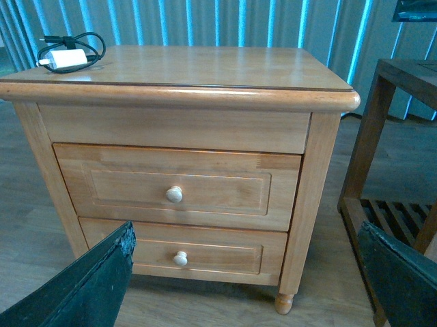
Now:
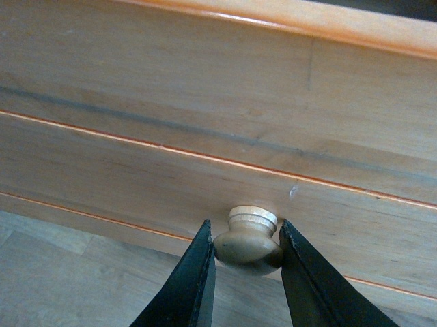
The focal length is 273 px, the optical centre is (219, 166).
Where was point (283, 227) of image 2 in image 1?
on the gripper
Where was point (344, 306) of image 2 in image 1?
on the gripper
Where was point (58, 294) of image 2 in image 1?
out of view
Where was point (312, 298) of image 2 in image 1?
on the gripper
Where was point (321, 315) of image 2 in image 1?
on the gripper
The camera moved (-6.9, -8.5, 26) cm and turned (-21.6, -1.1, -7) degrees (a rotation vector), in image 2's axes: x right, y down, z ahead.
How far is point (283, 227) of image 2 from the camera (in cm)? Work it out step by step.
Match in image 1: it moves with the camera, so can't triangulate
Estimated depth ≈ 8.6 cm
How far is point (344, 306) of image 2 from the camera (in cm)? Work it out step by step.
Match in image 1: it moves with the camera, so can't triangulate
Estimated depth ≈ 6.1 cm
